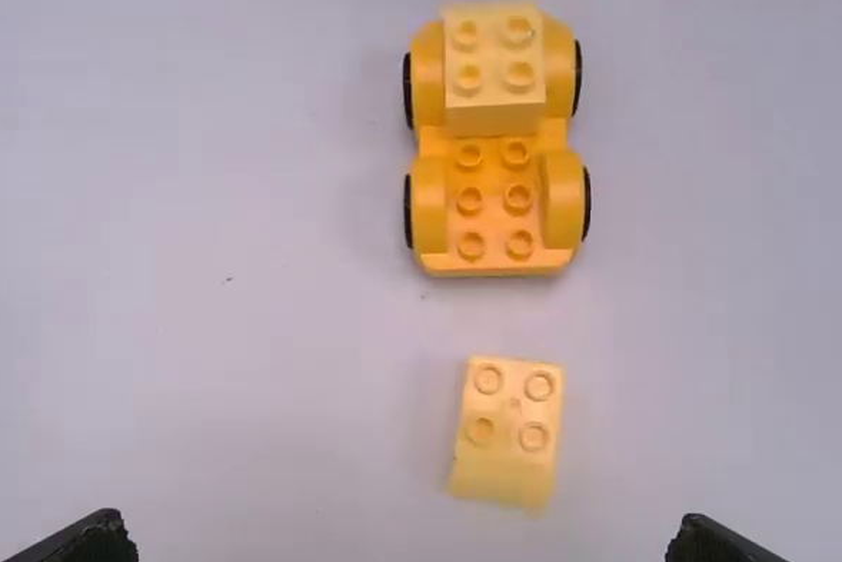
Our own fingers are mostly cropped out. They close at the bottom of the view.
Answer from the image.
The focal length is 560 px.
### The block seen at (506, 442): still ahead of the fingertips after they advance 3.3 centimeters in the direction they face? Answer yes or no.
Yes

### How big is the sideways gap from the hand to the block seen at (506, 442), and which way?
3.4 centimeters right

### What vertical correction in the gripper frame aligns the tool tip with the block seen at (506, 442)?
3.2 centimeters down

